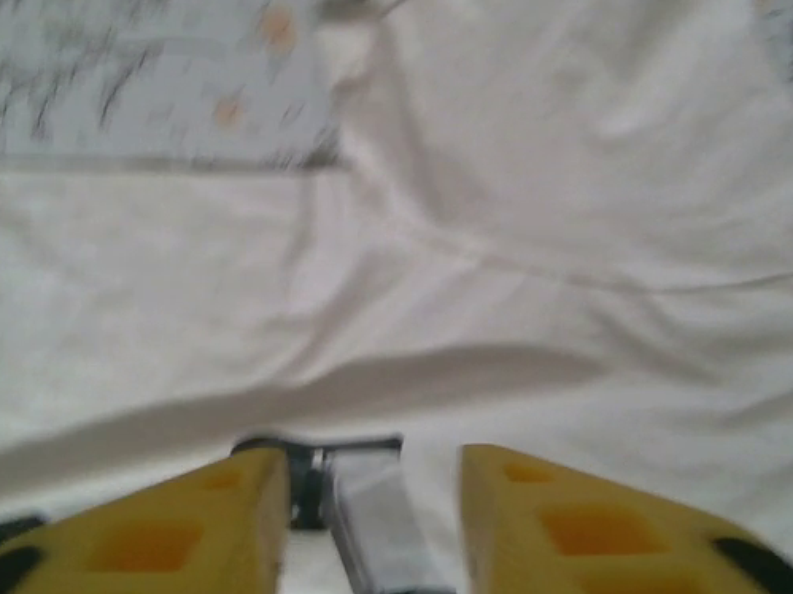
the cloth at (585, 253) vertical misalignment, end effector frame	down by 2 in
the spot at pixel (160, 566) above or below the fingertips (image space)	below
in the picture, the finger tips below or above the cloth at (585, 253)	below
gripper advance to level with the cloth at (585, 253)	7 in
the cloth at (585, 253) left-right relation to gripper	right
